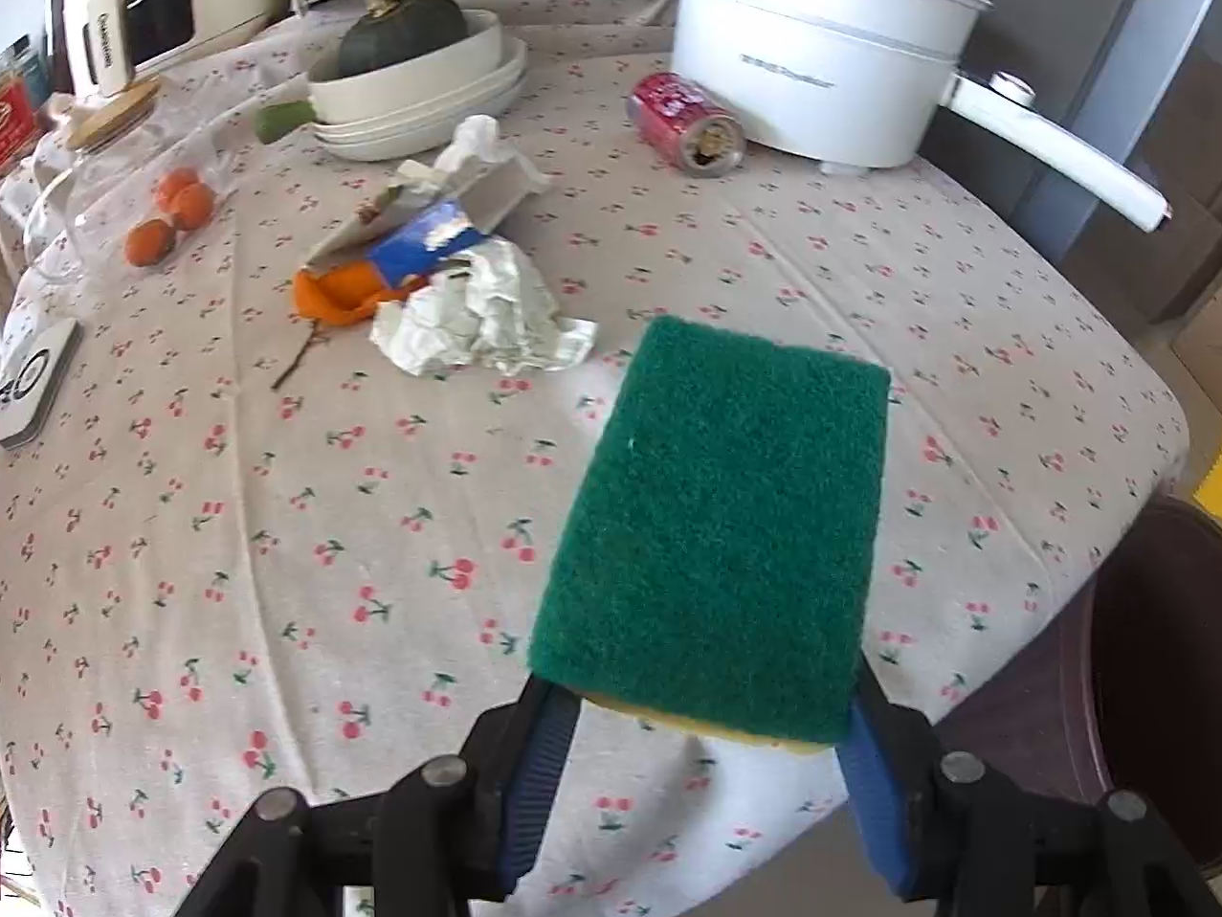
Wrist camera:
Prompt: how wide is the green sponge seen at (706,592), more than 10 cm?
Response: Nope

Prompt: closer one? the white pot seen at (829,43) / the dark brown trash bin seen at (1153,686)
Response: The white pot

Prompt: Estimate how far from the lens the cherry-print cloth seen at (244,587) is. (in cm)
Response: 18.0 cm

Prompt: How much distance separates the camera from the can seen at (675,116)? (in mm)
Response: 309 mm

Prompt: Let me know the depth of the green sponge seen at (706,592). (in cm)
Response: 10.3 cm

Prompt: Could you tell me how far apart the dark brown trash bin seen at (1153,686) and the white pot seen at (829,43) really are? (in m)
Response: 0.562 m

